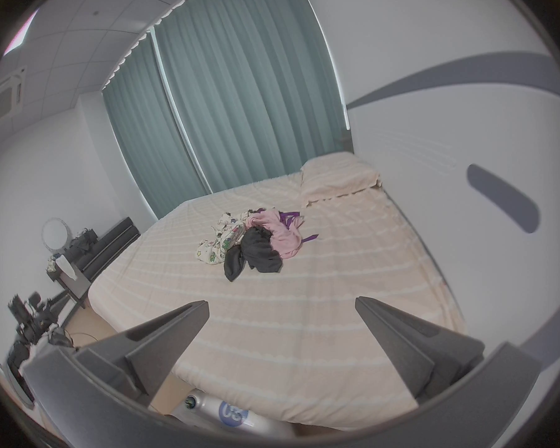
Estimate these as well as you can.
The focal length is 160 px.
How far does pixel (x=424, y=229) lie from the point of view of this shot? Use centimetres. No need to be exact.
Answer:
36 centimeters.
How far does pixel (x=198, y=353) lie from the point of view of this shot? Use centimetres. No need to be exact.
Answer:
32 centimeters.
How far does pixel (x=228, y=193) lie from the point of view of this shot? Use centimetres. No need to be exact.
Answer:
147 centimeters.
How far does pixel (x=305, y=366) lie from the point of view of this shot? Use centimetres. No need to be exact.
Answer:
26 centimeters.
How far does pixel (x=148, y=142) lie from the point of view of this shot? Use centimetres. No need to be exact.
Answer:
180 centimeters.
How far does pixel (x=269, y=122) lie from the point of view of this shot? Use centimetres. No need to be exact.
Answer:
147 centimeters.
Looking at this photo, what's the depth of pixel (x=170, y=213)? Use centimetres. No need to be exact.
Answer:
161 centimeters.
